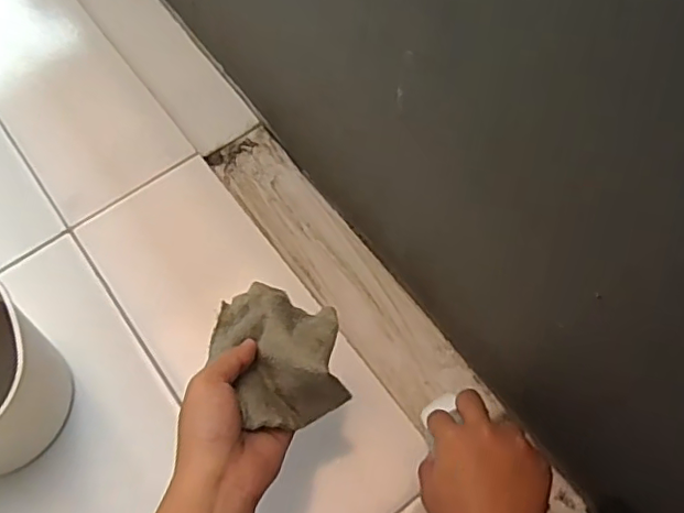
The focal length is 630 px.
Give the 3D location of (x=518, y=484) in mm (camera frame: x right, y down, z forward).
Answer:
(111, 143, 393)

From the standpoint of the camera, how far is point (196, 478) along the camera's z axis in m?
0.35

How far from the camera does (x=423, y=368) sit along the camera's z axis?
0.57 meters

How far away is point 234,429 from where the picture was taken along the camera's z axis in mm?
374

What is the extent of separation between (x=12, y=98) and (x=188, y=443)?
80.0 cm

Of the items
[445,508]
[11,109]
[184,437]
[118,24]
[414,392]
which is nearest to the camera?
[184,437]

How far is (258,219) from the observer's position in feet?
2.11

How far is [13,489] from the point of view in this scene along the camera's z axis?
1.767 feet

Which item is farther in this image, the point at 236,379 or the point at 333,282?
the point at 333,282

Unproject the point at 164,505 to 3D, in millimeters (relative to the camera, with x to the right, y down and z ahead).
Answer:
(-100, 141, 358)

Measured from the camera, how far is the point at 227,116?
0.70 m

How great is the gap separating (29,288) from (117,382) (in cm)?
13.0

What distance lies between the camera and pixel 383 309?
60.1 centimetres

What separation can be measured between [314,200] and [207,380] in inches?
11.88

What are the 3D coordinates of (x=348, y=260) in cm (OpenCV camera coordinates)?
(0.7, 0.4, 62.4)

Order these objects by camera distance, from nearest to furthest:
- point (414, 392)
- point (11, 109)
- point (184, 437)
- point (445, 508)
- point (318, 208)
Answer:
point (184, 437) → point (445, 508) → point (414, 392) → point (318, 208) → point (11, 109)

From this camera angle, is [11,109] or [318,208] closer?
[318,208]

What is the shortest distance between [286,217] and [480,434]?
1.036 ft

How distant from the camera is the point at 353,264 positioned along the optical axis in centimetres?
62.2

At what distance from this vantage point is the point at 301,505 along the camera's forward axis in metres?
0.62

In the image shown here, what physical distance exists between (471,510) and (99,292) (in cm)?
40.0

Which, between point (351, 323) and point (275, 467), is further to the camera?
point (351, 323)

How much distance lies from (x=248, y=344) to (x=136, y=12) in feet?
1.68
